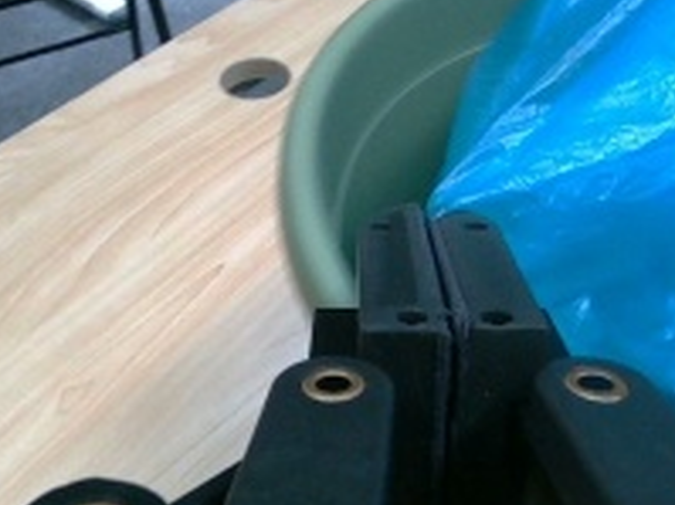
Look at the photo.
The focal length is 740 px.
[request] Give me the depth of the surface at x=164, y=486. (in centimeters)
[reply] 32.3
[request] The surface at x=55, y=201 and the surface at x=45, y=421: which one is nearer to the camera?
[reply] surface at x=45, y=421
[request] How far away from the viewer does the surface at x=11, y=35 sit? (in centimeters)
[reply] 166.4
